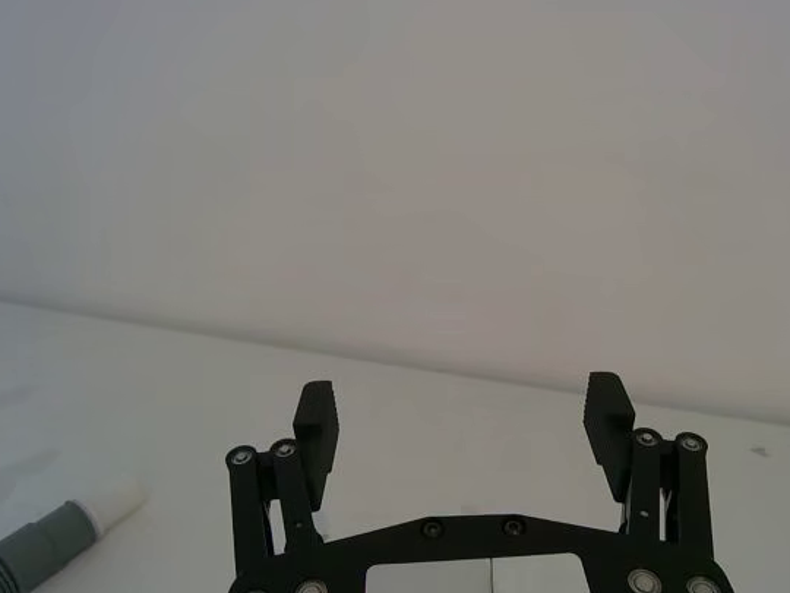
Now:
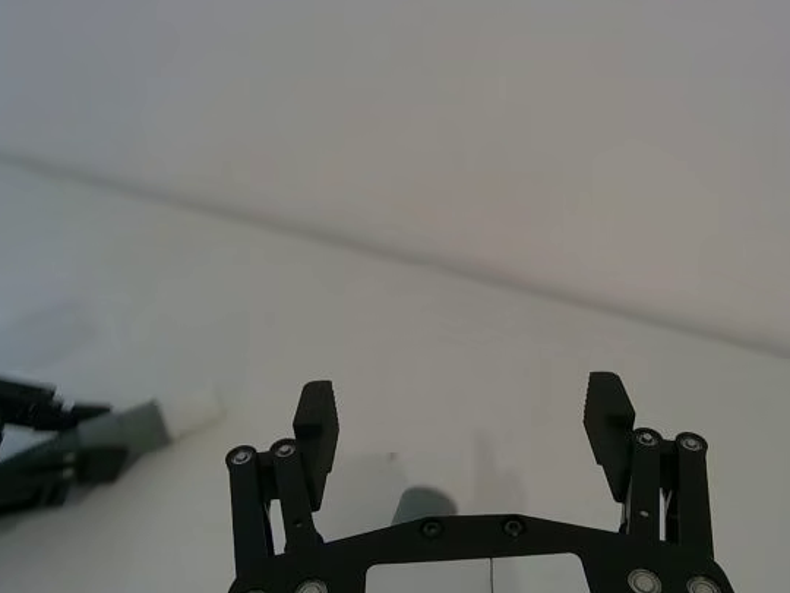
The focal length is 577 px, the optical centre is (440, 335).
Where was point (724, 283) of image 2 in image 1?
[657, 316]
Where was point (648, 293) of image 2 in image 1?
[589, 330]
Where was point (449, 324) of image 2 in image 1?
[400, 369]
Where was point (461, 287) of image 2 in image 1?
[411, 335]
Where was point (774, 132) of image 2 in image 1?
[683, 175]
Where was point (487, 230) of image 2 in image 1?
[433, 278]
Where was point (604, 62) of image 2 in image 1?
[526, 118]
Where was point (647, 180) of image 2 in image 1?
[576, 224]
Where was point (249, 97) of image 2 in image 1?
[200, 163]
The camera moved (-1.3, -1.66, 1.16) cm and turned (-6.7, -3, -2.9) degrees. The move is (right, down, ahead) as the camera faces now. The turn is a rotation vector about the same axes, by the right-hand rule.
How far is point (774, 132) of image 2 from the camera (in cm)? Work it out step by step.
In image 1: (683, 175)
Lens distortion: small
Without the rotation = (683, 175) rotated by (6.7, 3, 2.9) degrees = (740, 109)
Disparity in x = 740 - 774 = -34 px
Pixels from centre = 740 - 440 = 300 px
Depth = (focal length * move right - pixels from centre * move ahead) / disparity = (577 * (-1.3) - 300 * 1.16) / (-34) = (-750.1 - 348) / (-34) = -1098.1 / (-34) = 32.3 cm
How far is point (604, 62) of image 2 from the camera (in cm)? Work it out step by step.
In image 1: (526, 118)
Lens distortion: small
Without the rotation = (526, 118) rotated by (6.7, 3, 2.9) degrees = (576, 40)
Disparity in x = 576 - 604 = -28 px
Pixels from centre = 576 - 440 = 136 px
Depth = (focal length * move right - pixels from centre * move ahead) / disparity = (577 * (-1.3) - 136 * 1.16) / (-28) = (-750.1 - 157.76) / (-28) = -907.86 / (-28) = 32.4 cm
